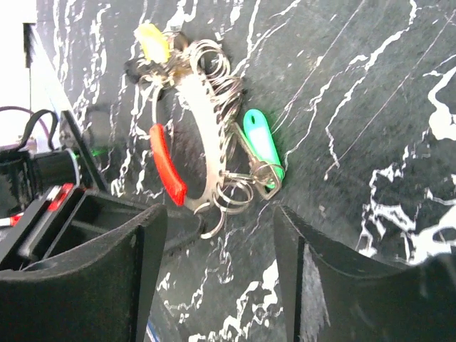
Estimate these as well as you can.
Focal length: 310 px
> To place a cup beside the small green-tagged key at pixel (257, 133) on the side away from the red plastic segment at pixel (176, 187), should it go right or left of the small green-tagged key at pixel (257, 133) in the image?
right
> Taking error as where the robot ended minus where it should be, in image x increasing rightward: if it should be at the small green-tagged key at pixel (257, 133) but ended at the red plastic segment at pixel (176, 187), is the error negative or positive?
negative
> If you convert top-origin pixel y to y-up coordinates using y' = height - y, which has the larger y', the small green-tagged key at pixel (257, 133) or the red plastic segment at pixel (176, 187)?
the small green-tagged key
